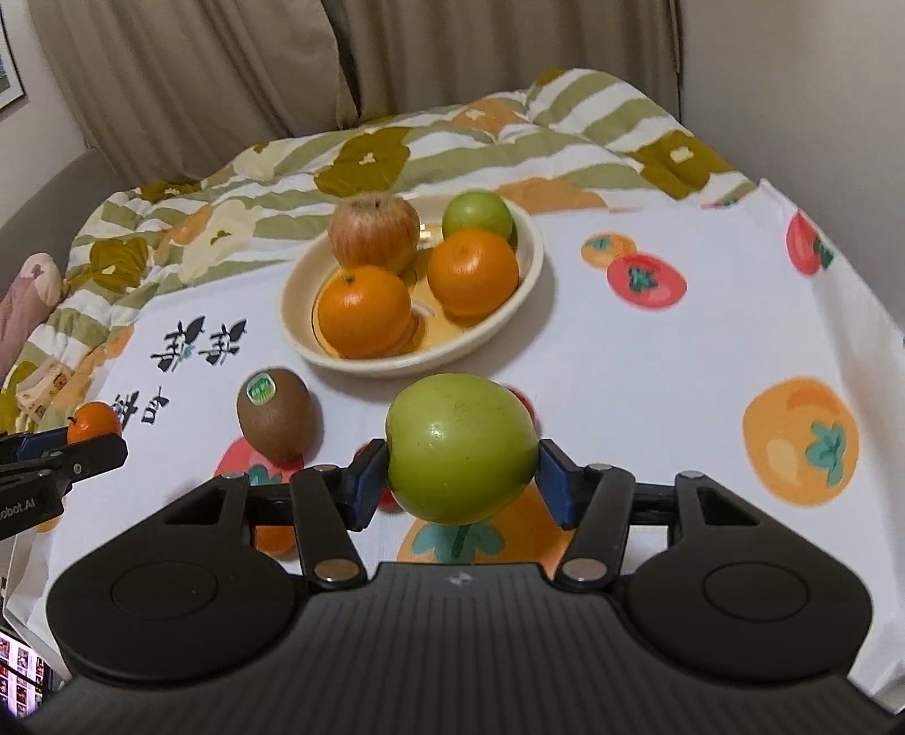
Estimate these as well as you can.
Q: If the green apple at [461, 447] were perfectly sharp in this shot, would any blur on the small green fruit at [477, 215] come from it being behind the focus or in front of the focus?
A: behind the focus
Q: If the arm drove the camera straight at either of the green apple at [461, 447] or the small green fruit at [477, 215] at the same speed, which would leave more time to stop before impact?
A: the small green fruit
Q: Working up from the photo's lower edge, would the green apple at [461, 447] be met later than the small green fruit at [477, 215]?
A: no
